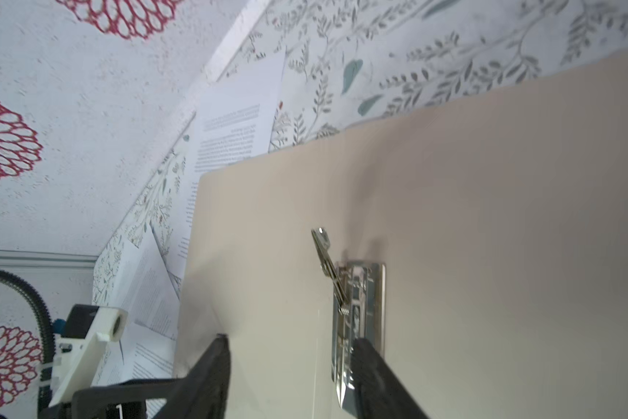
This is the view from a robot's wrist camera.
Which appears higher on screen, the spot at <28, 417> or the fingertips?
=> the fingertips
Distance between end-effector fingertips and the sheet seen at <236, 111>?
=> approximately 318 millimeters
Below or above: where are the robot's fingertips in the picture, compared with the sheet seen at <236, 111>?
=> below
